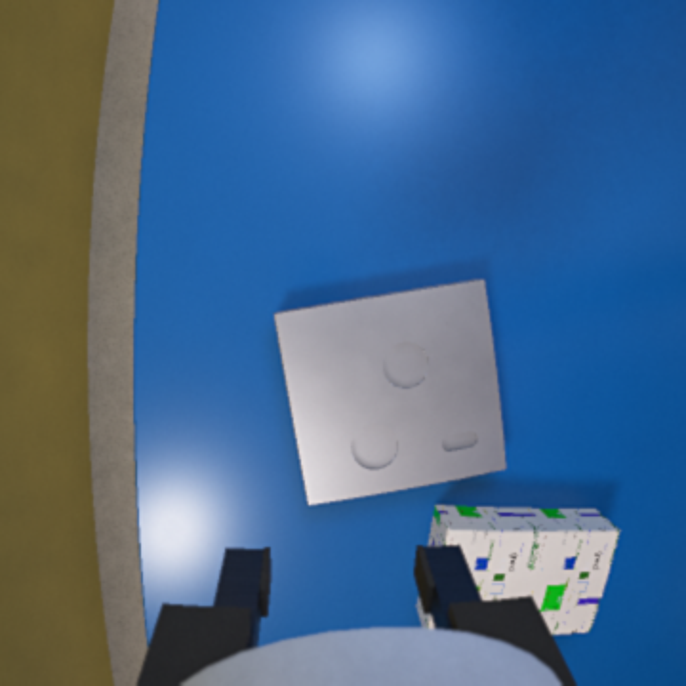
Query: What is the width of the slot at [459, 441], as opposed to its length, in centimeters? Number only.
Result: 1
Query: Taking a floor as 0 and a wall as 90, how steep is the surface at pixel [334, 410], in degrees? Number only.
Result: 0
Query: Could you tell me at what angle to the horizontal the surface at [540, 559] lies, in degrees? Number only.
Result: 0
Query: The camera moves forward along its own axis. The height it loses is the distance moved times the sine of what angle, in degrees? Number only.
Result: 84
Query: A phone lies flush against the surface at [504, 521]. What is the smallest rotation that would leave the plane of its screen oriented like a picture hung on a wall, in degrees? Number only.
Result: 0
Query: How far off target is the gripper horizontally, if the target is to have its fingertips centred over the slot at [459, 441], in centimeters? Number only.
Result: 8
